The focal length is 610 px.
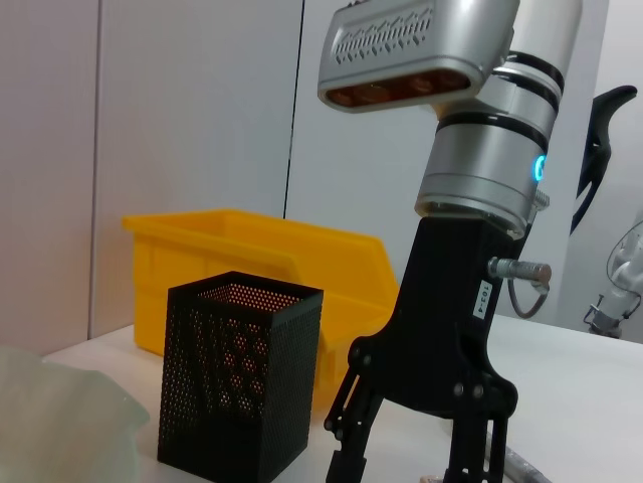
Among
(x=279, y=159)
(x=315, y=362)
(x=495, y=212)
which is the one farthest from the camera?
(x=279, y=159)

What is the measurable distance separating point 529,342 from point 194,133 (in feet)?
1.436

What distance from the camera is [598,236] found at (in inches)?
92.80

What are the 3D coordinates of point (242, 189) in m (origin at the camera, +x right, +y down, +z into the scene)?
(-0.093, -0.070, 0.789)

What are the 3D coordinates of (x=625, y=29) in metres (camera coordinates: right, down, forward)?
(1.096, -0.757, 2.178)

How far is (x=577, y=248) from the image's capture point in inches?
94.01

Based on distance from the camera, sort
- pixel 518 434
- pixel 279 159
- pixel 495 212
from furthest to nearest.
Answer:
pixel 279 159 > pixel 518 434 > pixel 495 212

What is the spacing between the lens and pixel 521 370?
1.962 feet

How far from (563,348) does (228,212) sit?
0.393m

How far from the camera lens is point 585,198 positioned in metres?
2.029

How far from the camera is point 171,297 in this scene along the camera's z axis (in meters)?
0.361

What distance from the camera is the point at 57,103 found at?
493 mm

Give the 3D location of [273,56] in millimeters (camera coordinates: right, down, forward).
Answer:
(-54, -247, 812)

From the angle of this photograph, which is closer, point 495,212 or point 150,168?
point 495,212

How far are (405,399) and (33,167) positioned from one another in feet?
1.174

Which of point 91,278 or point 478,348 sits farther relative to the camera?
point 91,278

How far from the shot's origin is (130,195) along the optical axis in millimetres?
589

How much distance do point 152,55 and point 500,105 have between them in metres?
0.409

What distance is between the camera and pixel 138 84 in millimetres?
575

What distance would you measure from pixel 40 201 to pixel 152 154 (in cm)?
14.1

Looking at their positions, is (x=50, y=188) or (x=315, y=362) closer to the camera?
(x=315, y=362)

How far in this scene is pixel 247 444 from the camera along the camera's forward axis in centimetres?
35.0

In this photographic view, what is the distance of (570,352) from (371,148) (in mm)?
379
